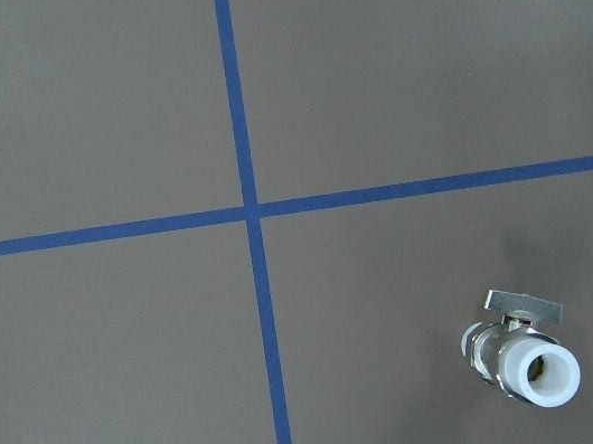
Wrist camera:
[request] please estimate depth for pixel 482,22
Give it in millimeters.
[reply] 374 millimeters.
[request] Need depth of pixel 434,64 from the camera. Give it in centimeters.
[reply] 37.3 centimeters.
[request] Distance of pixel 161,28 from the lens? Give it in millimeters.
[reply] 373 millimeters.
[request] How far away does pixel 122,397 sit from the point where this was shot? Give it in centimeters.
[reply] 36.1 centimeters.
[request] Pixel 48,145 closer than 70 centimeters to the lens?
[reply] Yes.
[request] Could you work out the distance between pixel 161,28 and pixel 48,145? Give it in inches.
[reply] 4.5 inches.
